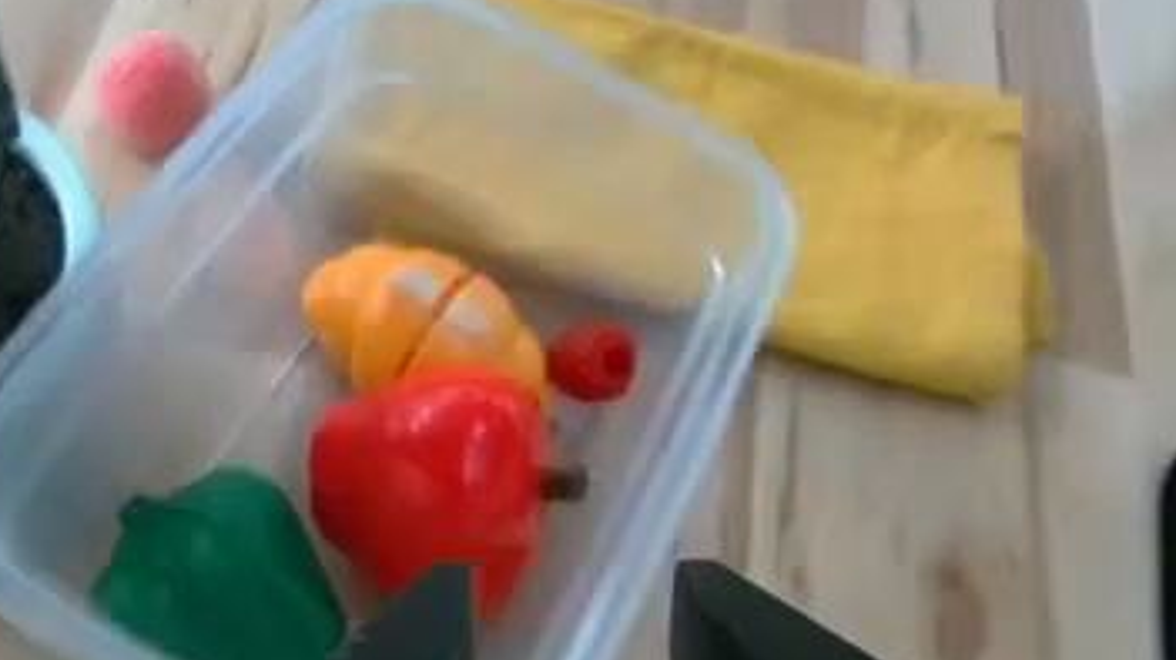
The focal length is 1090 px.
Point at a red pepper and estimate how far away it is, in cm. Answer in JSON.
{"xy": [430, 474], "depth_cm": 24.2}
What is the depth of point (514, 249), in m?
0.313
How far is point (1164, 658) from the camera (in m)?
0.321
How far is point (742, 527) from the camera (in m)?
0.311
